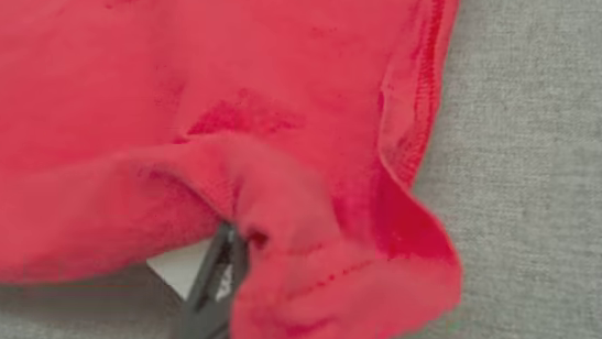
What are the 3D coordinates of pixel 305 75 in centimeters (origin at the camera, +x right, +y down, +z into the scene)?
(0.1, -3.4, 20.1)

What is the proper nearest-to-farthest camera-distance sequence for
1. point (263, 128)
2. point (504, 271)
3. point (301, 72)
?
point (504, 271), point (263, 128), point (301, 72)

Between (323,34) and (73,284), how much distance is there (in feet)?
0.430

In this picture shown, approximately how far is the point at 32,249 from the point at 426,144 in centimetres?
12.7

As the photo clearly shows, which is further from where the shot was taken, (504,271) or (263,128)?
(263,128)

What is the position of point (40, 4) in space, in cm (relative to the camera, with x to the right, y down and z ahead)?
(-14.0, -8.9, 28.0)

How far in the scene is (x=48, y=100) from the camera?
226mm

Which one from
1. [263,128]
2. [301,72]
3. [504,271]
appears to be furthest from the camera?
[301,72]

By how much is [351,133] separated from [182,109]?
0.203 ft

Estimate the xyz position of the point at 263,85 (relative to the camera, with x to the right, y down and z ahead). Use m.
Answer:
(-0.013, -0.030, 0.194)

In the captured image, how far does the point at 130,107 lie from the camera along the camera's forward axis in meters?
0.213

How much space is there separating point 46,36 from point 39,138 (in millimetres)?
70

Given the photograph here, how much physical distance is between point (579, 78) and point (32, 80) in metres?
0.217

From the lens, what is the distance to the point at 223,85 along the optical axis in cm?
19.3

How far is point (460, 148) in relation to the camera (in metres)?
0.178

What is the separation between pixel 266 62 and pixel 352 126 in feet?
0.147

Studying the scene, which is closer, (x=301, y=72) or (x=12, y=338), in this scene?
(x=12, y=338)

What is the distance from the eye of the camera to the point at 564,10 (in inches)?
8.25

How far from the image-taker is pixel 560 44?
199 mm

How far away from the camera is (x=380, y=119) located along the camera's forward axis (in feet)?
0.568

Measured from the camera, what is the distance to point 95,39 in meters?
0.246

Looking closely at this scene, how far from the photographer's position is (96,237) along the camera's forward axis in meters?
0.147
